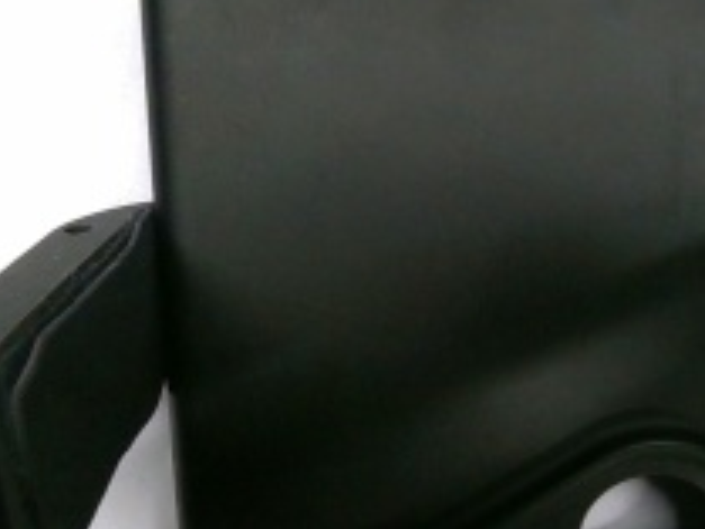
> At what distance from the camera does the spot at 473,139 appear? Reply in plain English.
It's roughly 79 mm from the lens.
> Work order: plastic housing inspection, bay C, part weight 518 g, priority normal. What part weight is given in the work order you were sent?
The work order gives a part weight of 518 g.
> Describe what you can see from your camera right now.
A large, smooth, dark panel fills most of the view, with a black gripper finger beside its left edge. At the lower right there is a curved, raised rim around a rounded opening, and a bright, plain background shows at the left. The picture is rather blurry, so I can't say for certain what the panel belongs to.
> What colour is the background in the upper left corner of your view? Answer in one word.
White
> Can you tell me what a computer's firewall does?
A firewall monitors network traffic and blocks connections that its rules don't allow.
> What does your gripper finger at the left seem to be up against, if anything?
Apparently a large dark panel
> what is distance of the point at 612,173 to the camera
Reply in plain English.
I'd estimate 79 mm.
